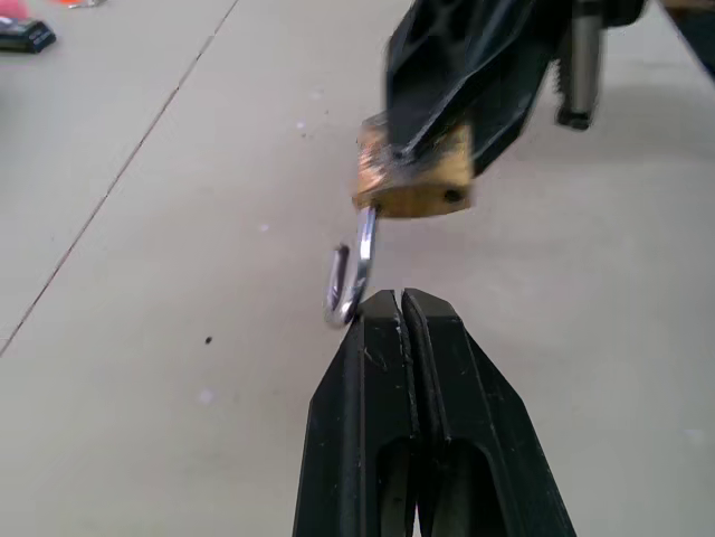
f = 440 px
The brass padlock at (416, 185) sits 98 mm from the camera.
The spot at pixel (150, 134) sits 288 mm from the camera.
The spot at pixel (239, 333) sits 197 mm from the camera.
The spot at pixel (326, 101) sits 306 mm from the camera.
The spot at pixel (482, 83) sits 97 mm from the camera.
